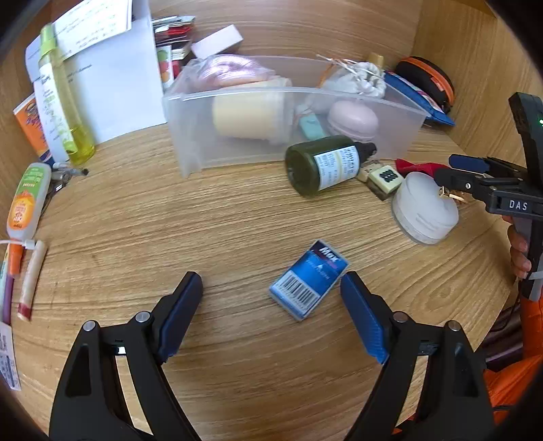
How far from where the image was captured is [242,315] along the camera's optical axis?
4.42 inches

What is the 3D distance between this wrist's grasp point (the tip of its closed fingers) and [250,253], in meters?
0.02

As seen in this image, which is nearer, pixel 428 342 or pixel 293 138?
pixel 428 342

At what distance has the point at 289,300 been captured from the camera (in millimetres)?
111

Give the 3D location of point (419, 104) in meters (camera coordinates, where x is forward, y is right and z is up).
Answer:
(0.269, 0.273, 0.212)

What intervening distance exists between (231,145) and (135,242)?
0.362ft

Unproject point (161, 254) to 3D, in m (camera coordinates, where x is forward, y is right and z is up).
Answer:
(0.130, -0.078, -0.025)

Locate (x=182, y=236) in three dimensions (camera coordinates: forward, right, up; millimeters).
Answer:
(141, -65, -12)

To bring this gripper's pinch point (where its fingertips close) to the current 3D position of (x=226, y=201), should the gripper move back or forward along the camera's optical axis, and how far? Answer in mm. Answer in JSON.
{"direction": "forward", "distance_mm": 32}

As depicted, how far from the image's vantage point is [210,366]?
0.301 feet

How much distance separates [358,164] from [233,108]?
4.19 inches

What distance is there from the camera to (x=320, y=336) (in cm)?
10.6

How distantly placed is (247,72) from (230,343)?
21.7 cm

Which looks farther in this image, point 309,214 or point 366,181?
point 366,181

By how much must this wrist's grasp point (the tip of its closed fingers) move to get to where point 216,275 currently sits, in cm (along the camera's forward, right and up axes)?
(-0.5, -3.5, -0.1)

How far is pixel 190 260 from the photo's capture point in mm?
130

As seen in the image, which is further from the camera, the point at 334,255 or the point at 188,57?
the point at 188,57

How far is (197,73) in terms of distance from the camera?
0.16 meters

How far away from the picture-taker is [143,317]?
0.07 m

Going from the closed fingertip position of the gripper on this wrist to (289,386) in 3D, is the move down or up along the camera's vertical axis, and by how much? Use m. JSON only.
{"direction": "down", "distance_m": 0.057}

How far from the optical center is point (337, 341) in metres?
0.10

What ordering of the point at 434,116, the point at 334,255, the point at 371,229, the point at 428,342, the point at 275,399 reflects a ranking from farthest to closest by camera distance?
the point at 434,116
the point at 371,229
the point at 334,255
the point at 275,399
the point at 428,342

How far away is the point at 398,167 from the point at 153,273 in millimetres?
258

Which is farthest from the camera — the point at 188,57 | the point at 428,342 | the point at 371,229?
the point at 188,57

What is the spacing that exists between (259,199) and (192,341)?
0.11 m

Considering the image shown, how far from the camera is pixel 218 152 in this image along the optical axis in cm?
16.8

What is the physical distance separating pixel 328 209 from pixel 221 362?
5.28 inches
